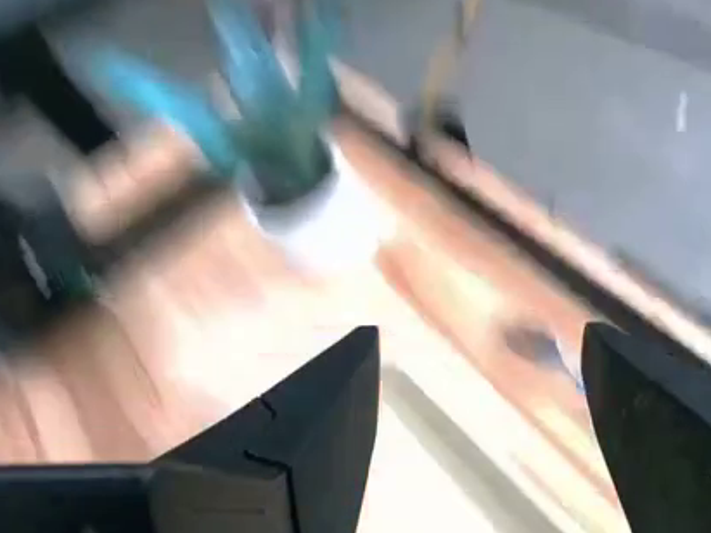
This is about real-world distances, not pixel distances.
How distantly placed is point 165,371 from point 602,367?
19.53 inches

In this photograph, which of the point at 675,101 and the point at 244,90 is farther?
the point at 675,101

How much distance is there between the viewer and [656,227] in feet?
4.581

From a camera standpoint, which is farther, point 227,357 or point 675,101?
point 675,101

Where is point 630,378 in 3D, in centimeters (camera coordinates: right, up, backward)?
(4.1, -1.7, -7.9)

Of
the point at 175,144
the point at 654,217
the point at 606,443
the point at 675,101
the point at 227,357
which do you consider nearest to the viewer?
the point at 606,443

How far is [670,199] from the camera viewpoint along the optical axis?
143.0 cm

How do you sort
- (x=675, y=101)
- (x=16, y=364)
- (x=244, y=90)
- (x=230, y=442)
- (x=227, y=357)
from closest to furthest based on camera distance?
(x=230, y=442)
(x=244, y=90)
(x=227, y=357)
(x=16, y=364)
(x=675, y=101)

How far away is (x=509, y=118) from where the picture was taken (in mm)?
1826

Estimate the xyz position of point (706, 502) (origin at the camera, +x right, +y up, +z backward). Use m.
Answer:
(0.041, -0.028, -0.062)

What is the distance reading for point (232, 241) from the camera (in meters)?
0.602

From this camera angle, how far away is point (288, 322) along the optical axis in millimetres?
517

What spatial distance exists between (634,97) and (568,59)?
31.7 centimetres

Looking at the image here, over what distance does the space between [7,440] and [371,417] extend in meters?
0.560

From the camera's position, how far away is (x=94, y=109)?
91.3cm

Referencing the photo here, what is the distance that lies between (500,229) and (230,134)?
24.0 cm

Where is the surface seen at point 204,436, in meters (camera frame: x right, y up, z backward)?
(-0.017, -0.019, -0.067)

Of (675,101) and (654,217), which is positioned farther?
(675,101)

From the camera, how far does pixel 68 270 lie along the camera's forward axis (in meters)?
0.598

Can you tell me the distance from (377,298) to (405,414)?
111 millimetres

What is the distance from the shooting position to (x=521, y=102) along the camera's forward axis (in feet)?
6.070

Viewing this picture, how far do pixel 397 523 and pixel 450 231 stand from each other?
25.2 cm

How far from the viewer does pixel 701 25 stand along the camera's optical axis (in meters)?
1.771
